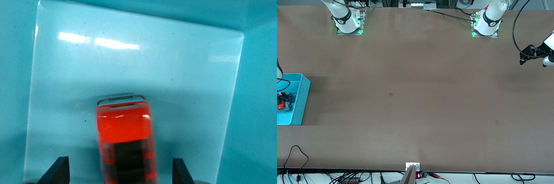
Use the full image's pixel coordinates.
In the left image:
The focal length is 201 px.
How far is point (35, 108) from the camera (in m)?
0.204
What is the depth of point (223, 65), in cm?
22.0
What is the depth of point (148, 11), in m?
0.200
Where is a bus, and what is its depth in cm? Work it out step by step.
Location: (126, 149)
Endpoints: (100, 159), (154, 154)
Size in pixels = sqrt((154 - 100)^2 + (159 - 154)^2) = 54 px
Actual size: about 4.6 cm
Depth = focal length * actual size / size in pixels = 201 * 4.6 / 54 = 17.1 cm
